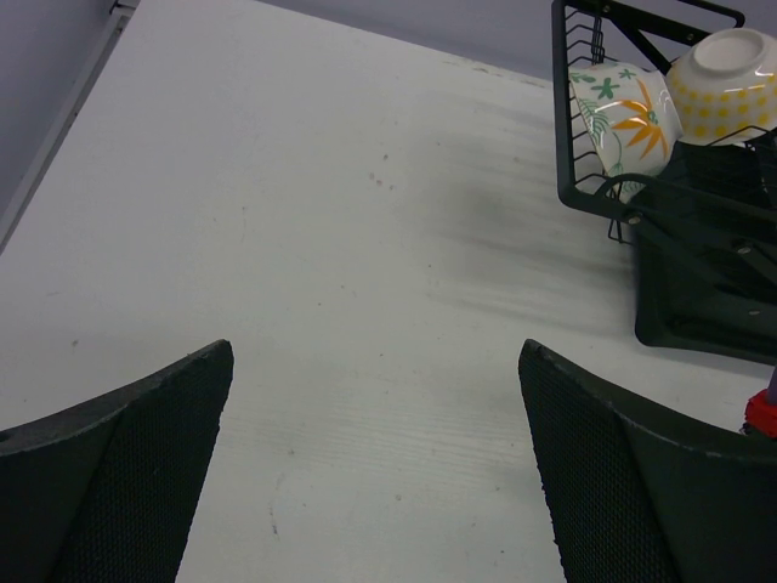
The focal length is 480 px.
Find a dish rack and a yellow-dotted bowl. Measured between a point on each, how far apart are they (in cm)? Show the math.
Dish rack: pixel (699, 225), depth ≈ 33.7 cm
Yellow-dotted bowl: pixel (721, 85), depth ≈ 40.9 cm
Difference in the image plane ≈ 14.8 cm
Depth difference = 40.9 - 33.7 = 7.2 cm
Distance = √(difference in the image plane² + depth difference²) = √(14.8² + 7.2²) = 16.5 cm
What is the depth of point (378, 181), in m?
0.497
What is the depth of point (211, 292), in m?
0.408
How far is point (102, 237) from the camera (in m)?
0.407
